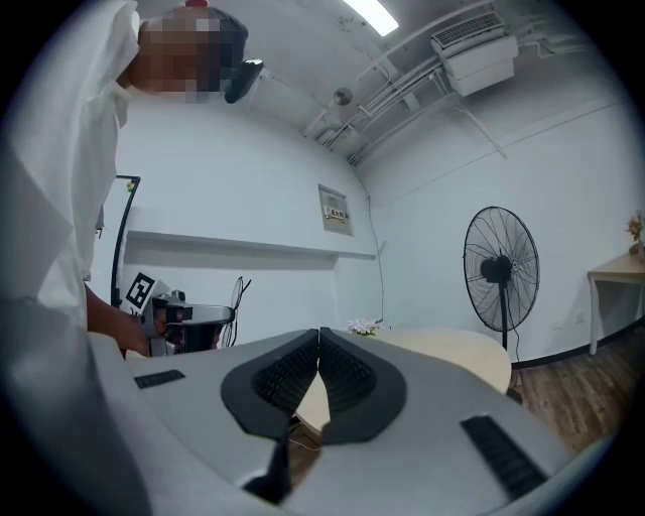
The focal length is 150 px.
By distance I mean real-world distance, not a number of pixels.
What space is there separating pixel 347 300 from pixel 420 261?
37.26 inches

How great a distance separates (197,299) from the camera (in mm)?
772

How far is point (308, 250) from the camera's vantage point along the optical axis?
4.255 feet

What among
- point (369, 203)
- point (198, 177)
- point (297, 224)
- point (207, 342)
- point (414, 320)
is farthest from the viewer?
point (369, 203)

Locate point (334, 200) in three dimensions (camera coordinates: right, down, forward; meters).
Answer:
(0.118, -0.645, 1.711)

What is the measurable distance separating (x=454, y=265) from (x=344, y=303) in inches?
47.21

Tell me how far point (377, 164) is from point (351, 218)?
1.019m

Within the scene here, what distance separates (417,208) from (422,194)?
17.8 cm

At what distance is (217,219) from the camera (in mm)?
833

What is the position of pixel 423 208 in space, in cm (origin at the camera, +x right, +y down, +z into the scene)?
(113.9, -54.3, 152.7)

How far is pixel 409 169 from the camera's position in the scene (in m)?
1.625

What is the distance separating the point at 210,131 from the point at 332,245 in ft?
4.894

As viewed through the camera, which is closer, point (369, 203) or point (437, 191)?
point (437, 191)

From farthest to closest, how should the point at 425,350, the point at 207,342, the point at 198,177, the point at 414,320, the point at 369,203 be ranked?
1. the point at 369,203
2. the point at 414,320
3. the point at 198,177
4. the point at 425,350
5. the point at 207,342

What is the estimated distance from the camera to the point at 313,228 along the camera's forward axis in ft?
4.377

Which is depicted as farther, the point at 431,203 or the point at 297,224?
the point at 431,203

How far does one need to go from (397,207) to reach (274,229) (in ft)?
5.001

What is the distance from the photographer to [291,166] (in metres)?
1.368

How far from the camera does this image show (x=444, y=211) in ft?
4.432

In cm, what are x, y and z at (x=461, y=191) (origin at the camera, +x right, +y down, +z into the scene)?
(142.6, -66.3, 120.6)

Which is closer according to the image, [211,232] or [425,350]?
[425,350]

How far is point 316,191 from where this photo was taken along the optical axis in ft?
4.903

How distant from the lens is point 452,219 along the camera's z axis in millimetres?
1297
